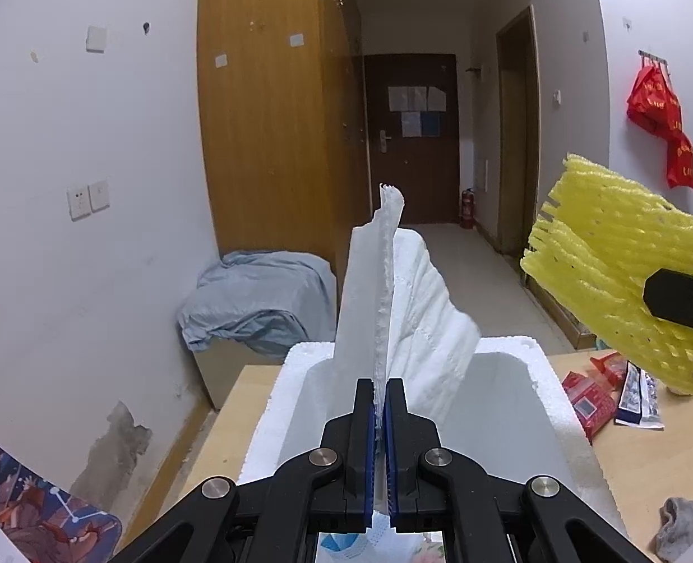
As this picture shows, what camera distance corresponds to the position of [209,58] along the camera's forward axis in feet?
4.177

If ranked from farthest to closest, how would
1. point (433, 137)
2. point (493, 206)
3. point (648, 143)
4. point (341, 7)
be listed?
point (433, 137) → point (493, 206) → point (341, 7) → point (648, 143)

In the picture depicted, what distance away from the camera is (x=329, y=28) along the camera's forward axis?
1.404 meters

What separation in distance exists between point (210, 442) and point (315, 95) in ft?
4.502

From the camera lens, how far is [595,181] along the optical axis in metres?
0.104

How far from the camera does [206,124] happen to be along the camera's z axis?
1411 millimetres

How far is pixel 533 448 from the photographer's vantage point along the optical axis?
16.0cm

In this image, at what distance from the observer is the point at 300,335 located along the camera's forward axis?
4.004 ft

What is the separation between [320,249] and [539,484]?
1.567 metres

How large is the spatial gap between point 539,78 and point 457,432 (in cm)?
232.3

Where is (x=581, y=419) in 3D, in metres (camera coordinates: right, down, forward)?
(0.219, 0.129, 0.251)

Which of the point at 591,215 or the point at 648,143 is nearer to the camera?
the point at 591,215

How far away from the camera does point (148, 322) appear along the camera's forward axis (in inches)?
43.17

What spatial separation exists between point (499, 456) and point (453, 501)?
18.9cm

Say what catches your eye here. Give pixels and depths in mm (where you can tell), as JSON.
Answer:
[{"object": "white paper towel", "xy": [403, 319], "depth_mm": 125}, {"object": "grey sock", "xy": [682, 532]}, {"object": "open foam box", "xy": [555, 403], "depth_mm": 158}]

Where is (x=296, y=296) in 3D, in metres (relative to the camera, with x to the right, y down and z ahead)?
(-0.187, 0.055, 1.292)

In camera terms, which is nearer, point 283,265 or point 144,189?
point 144,189

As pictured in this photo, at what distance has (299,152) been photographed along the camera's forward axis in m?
1.429
